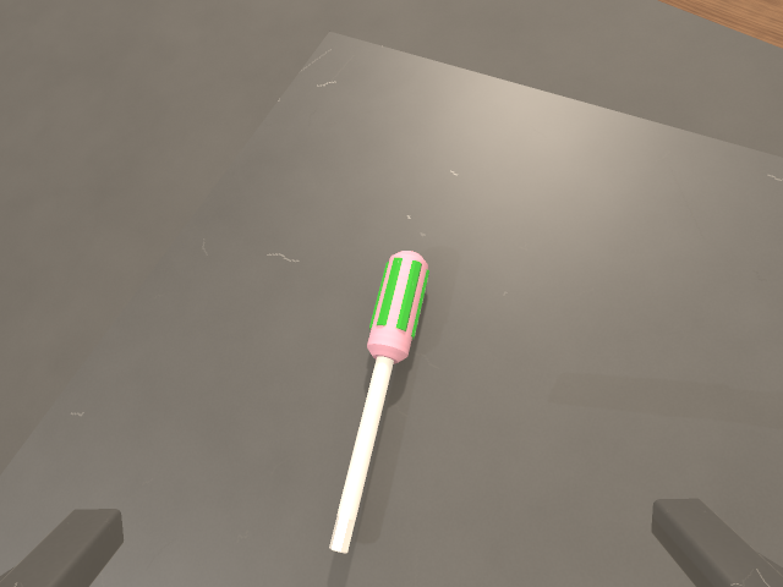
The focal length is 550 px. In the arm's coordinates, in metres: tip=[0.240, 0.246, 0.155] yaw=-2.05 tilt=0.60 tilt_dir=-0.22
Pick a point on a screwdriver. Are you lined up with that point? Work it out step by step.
Screwdriver: at (387, 350)
Going straight down, the gripper lands at: (433, 528)
Gap right in the picture ≈ -0.012 m
Gap up in the picture ≈ 0.057 m
Picture right, in the arm's axes = (cos(yaw), sin(yaw)) = (cos(-2.05), sin(-2.05)) = (-0.461, -0.887)
Picture up, in the arm's axes = (-sin(yaw), cos(yaw)) = (0.887, -0.461)
Move = gap right · picture right + gap up · picture up = -0.012 · (-0.461, -0.887) + 0.057 · (0.887, -0.461) = (0.056, -0.016) m
Target = tip + move = (0.240, 0.246) + (0.056, -0.016) = (0.296, 0.230) m
Length of the move = √(0.056² + (-0.016)²) = 0.058 m
Lined up (within 0.02 m)? 0.058 ≥ 0.02, so no
